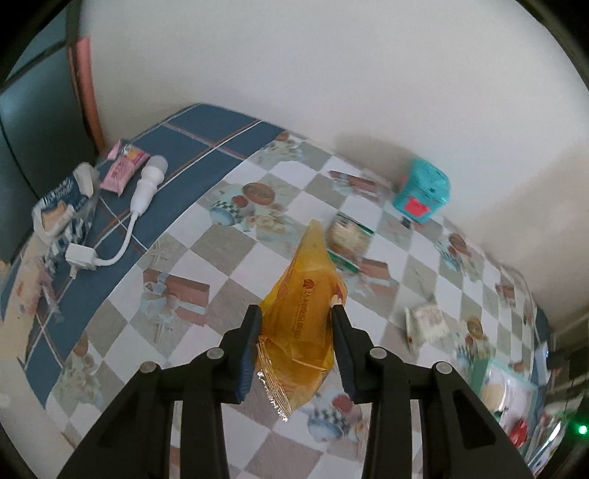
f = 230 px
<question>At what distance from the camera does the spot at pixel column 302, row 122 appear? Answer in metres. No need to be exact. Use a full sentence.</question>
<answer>The range from the camera to the spot at pixel column 302, row 122 is 0.42 metres.</answer>
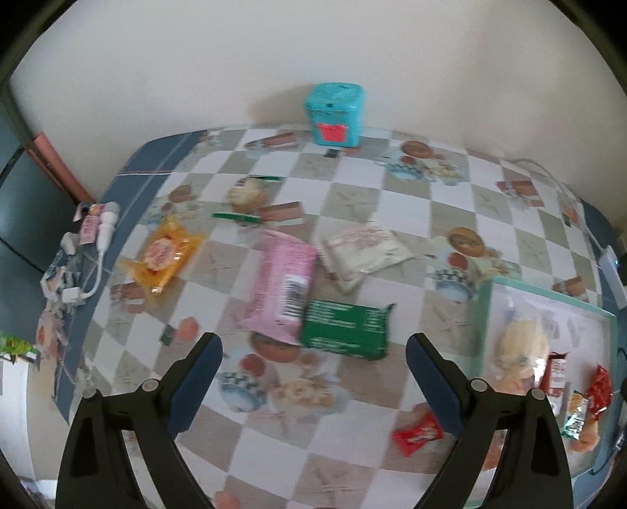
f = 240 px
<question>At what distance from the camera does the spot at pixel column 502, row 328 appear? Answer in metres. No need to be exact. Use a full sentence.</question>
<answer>The range from the camera to the spot at pixel column 502, row 328 is 0.19 metres.</answer>
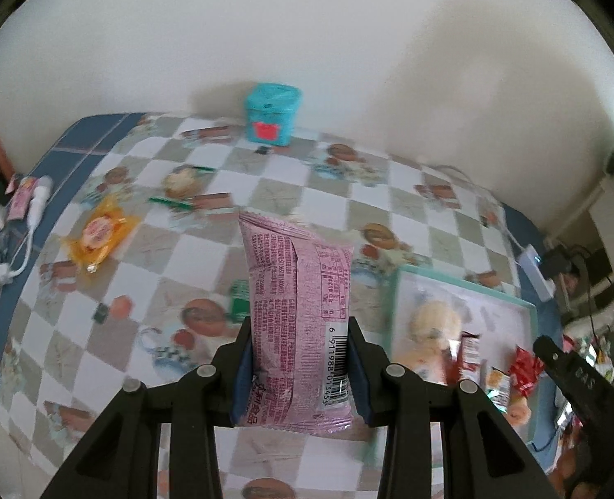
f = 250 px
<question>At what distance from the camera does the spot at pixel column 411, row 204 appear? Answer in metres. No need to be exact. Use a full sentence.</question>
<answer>The range from the camera to the spot at pixel column 411, row 204 is 0.38 metres.</answer>
